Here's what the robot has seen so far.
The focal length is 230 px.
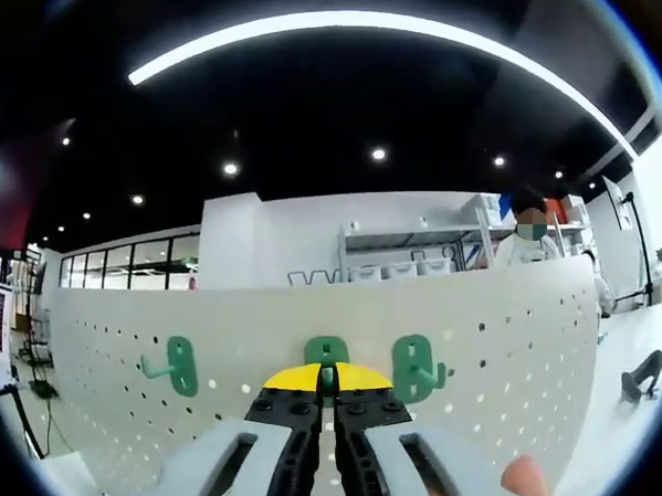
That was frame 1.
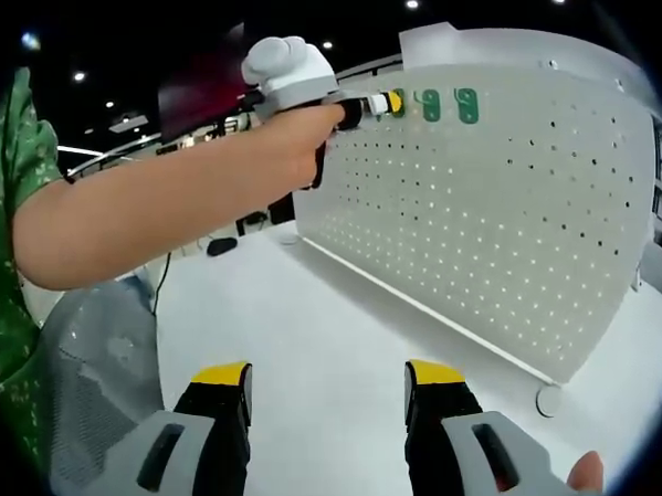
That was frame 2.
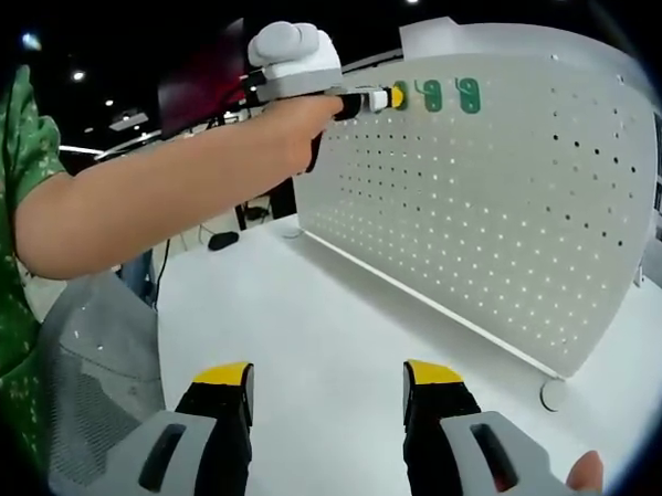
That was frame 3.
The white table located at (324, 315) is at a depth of 0.36 metres.
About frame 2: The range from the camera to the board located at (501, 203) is 0.21 metres.
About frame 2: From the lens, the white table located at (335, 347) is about 0.31 metres away.
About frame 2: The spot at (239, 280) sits 0.50 metres from the camera.
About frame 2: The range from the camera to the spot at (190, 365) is 0.28 metres.
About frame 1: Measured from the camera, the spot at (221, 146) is 2.30 metres away.
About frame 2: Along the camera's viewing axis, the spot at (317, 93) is 0.17 metres out.
